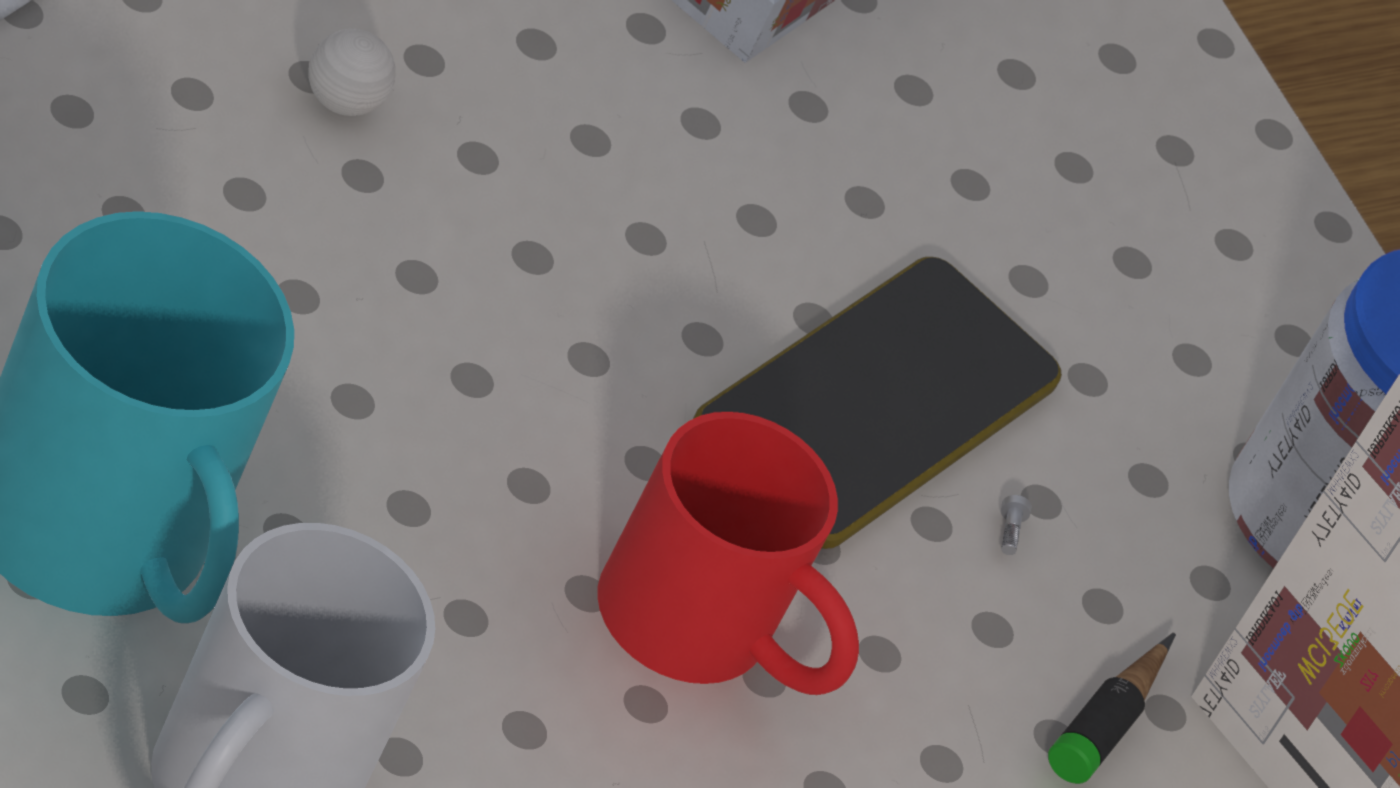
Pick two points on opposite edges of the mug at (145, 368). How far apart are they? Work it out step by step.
True span ≈ 14.4 cm
Opposite edges: (77, 612), (187, 219)
Apparent span = √((187 − 77)² + (612 − 219)²) = 408 px
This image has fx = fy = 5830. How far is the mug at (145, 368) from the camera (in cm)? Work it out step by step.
Distance = focal length × true span ÷ apparent span = 5830 × 14.4 ÷ 408 = 205.8 cm
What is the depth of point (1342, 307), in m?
2.20
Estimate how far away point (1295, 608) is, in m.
2.14
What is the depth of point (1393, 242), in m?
3.45
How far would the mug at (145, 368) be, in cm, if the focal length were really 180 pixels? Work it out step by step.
Distance = focal length × true span ÷ apparent span = 180 × 14.4 ÷ 408 = 6.4 cm
